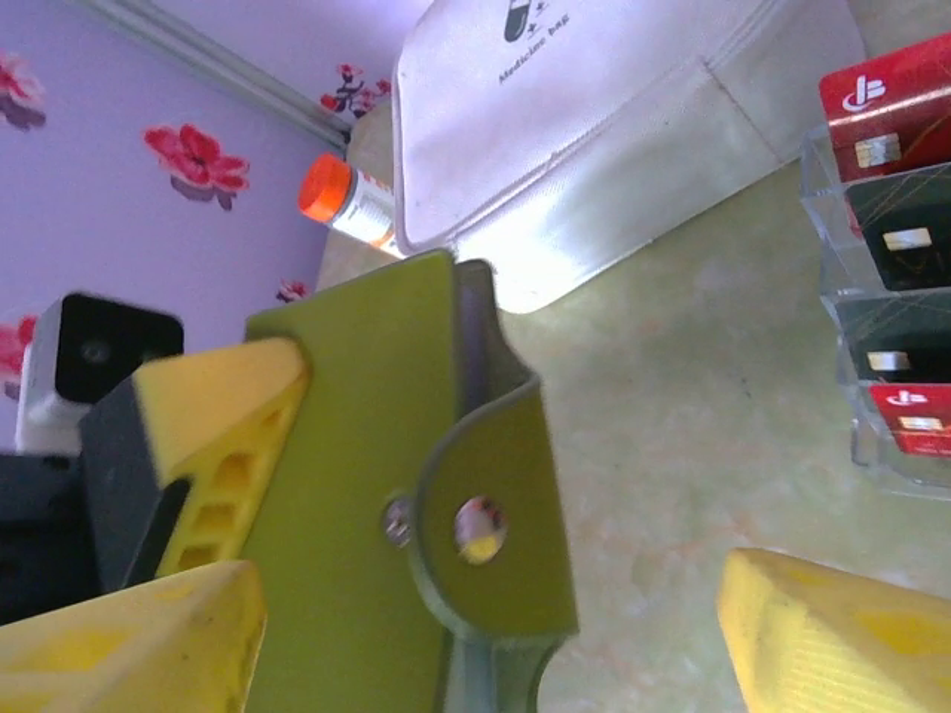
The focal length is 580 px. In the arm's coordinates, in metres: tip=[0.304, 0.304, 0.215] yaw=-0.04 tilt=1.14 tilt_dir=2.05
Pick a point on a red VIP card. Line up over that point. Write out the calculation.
Red VIP card: at (886, 104)
Spot straight below the gripper: (490, 584)
Offset right in the image ≈ 0.068 m
Offset up in the image ≈ 0.128 m
Image right, in the arm's axes = (cos(yaw), sin(yaw)) = (cos(-0.04), sin(-0.04)) = (0.999, -0.040)
Image up, in the arm's axes = (-sin(yaw), cos(yaw)) = (0.040, 0.999)
Move = offset right × image right + offset up × image up = 0.068 × (0.999, -0.040) + 0.128 × (0.040, 0.999) = (0.073, 0.125) m
Target = tip + move = (0.304, 0.304) + (0.073, 0.125) = (0.377, 0.429) m
Distance to move = √(0.073² + 0.125²) = 0.145 m
Already lined up (within 0.02 m)? 0.145 ≥ 0.02, so no
